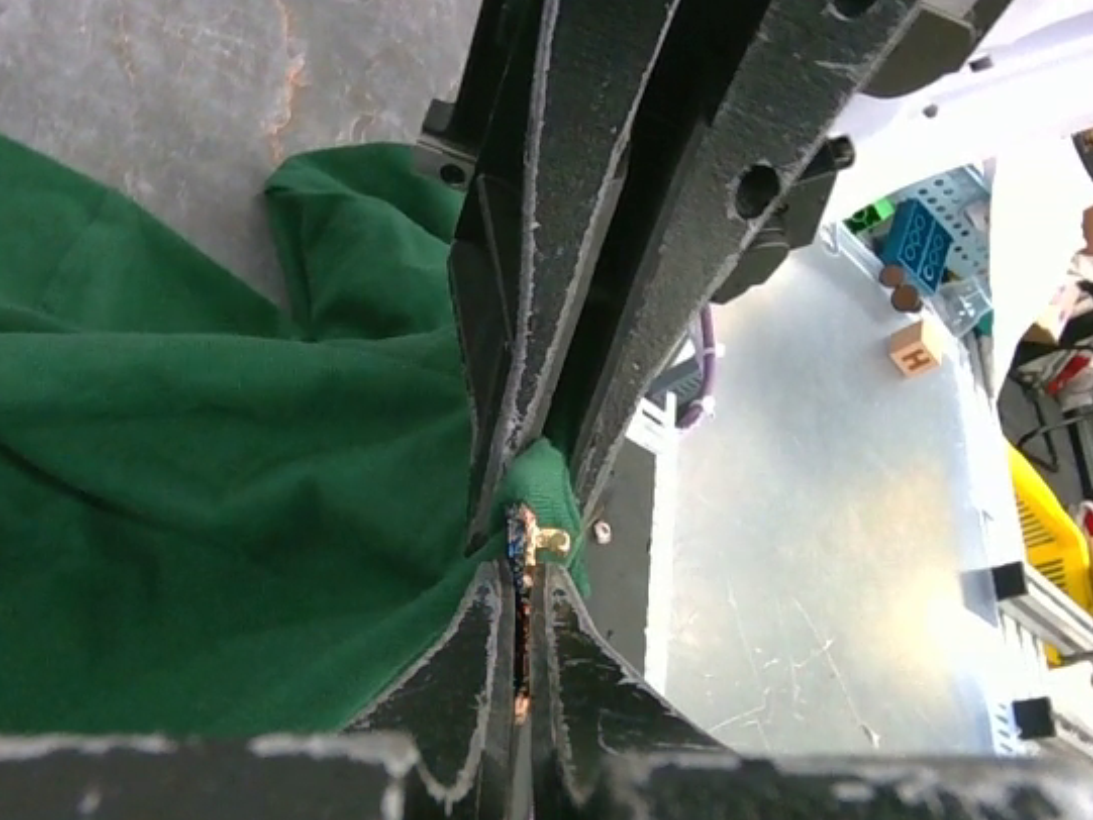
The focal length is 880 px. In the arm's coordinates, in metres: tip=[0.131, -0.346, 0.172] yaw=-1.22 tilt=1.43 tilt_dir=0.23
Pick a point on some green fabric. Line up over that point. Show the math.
Green fabric: pixel (67, 485)
Where the gripper would land: (197, 739)
Gap right in the image: about -0.053 m
Gap up in the image: about 0.065 m
Image right, in the arm's axes = (cos(yaw), sin(yaw)) = (cos(-1.22), sin(-1.22)) = (0.344, -0.939)
Image up, in the arm's axes = (-sin(yaw), cos(yaw)) = (0.939, 0.344)
Move = gap right * image right + gap up * image up = -0.053 * (0.344, -0.939) + 0.065 * (0.939, 0.344) = (0.043, 0.072) m
Target = tip + move = (0.131, -0.346) + (0.043, 0.072) = (0.174, -0.274) m
Distance to move = sqrt(0.043^2 + 0.072^2) = 0.084 m
Lined up before the move (within 0.02 m)? 0.084 >= 0.02, so no
